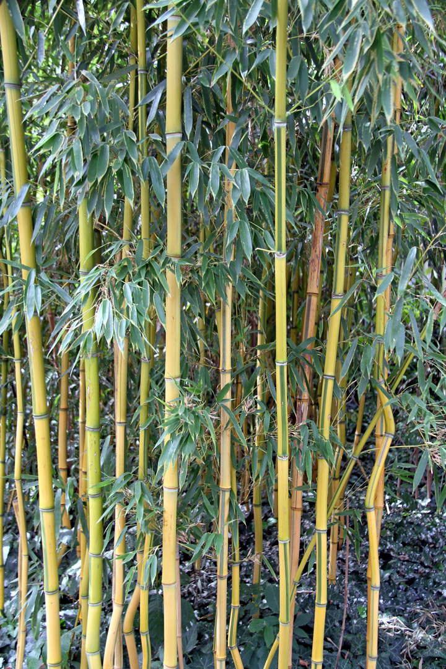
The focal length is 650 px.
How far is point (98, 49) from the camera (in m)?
1.853
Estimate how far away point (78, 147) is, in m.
1.482
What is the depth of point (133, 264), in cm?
164.8
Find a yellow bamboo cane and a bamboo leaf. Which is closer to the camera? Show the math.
Yellow bamboo cane: pixel (308, 334), depth: about 190.7 cm
Bamboo leaf: pixel (415, 334), depth: about 155.1 cm
Depths: 155.1 < 190.7
Closer: bamboo leaf
